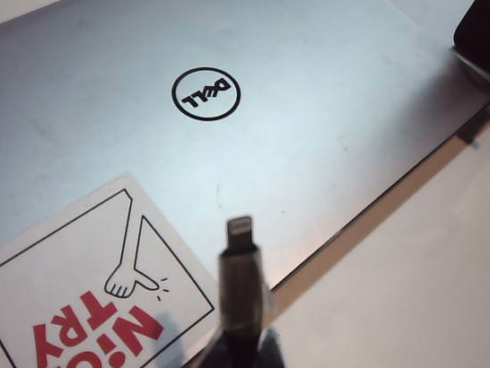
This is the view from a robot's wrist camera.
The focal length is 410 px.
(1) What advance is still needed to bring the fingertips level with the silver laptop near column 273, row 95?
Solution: Something like 180 mm.
